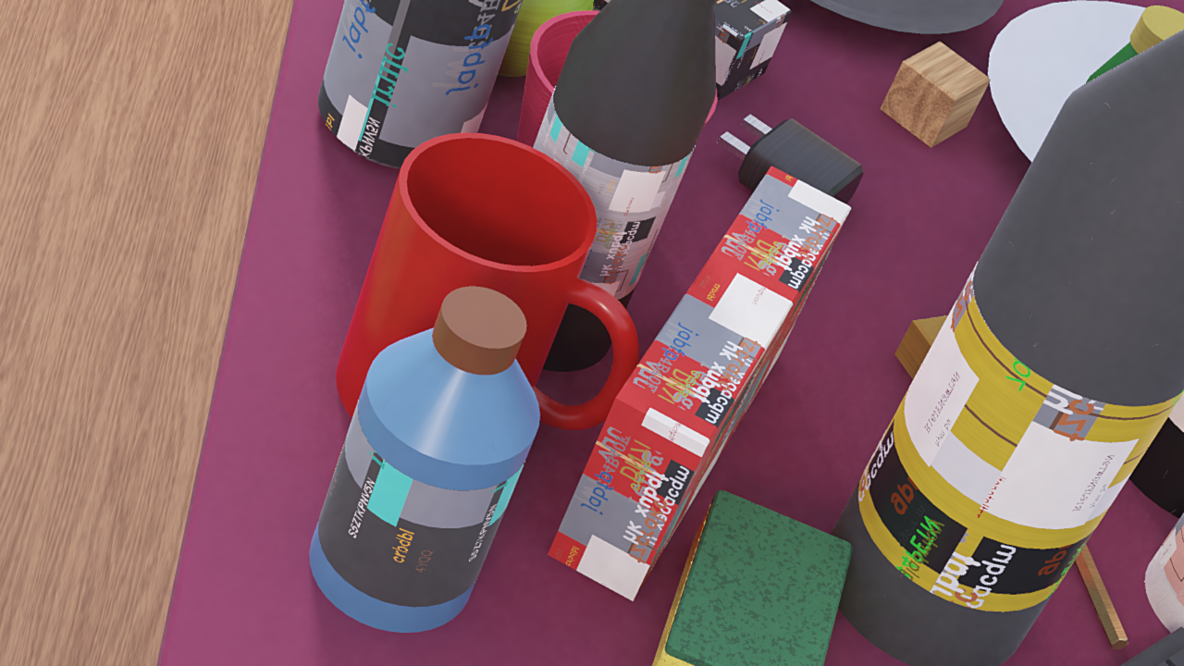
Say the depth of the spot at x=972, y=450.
0.902 m
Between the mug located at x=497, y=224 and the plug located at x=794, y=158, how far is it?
0.212 m
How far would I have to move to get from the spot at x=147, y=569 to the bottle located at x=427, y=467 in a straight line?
1.222 m
